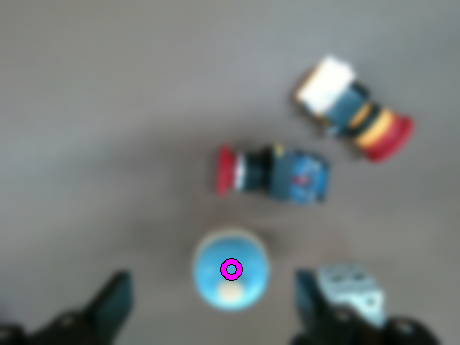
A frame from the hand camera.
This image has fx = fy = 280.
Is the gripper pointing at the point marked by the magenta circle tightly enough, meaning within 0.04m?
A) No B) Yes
B
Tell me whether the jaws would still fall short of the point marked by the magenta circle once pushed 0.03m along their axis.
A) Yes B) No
A
